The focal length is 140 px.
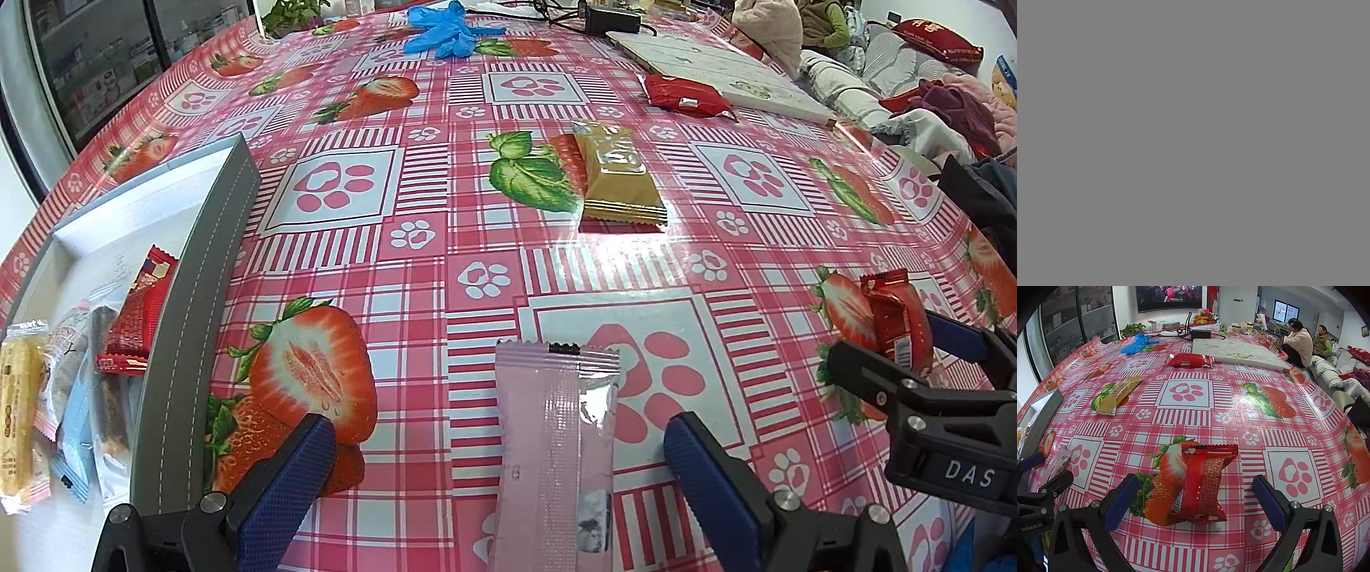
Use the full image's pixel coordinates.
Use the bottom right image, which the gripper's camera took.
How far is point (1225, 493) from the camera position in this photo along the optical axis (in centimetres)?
10.5

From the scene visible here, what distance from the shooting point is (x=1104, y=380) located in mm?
227

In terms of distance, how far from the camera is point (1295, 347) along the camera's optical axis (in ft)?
3.410

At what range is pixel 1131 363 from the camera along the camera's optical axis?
268 millimetres

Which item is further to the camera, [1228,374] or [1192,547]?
[1228,374]

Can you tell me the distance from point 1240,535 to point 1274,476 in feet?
0.209

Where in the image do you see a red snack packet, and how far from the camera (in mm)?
(1204, 481), 85 mm

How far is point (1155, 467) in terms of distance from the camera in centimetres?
11.9

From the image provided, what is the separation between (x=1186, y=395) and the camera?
0.585ft

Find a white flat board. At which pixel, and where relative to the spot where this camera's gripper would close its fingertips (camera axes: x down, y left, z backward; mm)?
[1235, 352], offset (-240, -98, -143)

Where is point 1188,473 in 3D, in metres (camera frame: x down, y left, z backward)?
(0.025, 0.004, -0.090)

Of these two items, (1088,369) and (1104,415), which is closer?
(1104,415)

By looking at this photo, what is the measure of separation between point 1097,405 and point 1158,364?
0.491ft

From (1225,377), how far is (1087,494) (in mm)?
254

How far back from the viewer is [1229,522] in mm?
90

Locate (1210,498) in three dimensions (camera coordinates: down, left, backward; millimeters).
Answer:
(40, -10, -81)

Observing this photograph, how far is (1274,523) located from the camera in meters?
0.061

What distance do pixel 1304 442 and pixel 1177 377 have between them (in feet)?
0.692

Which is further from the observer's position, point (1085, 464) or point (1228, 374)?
point (1228, 374)
